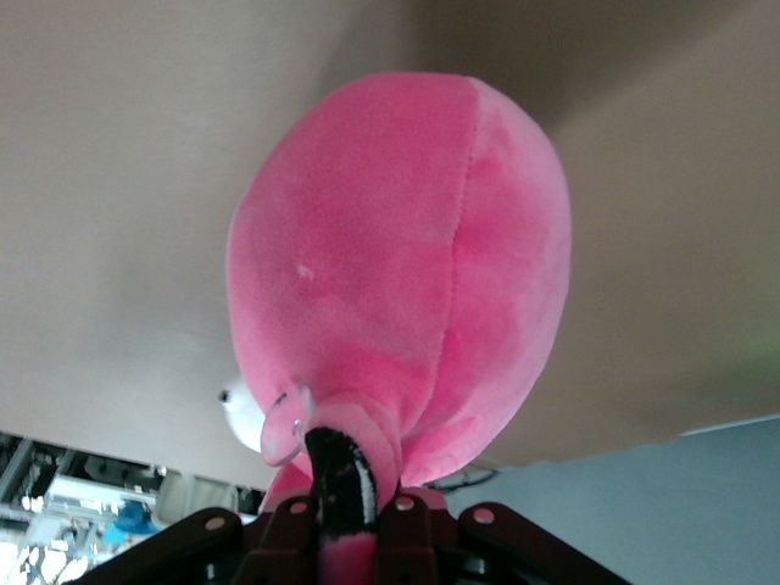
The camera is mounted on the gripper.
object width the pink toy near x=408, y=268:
11.7 centimeters.
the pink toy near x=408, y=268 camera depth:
14.0 centimeters.
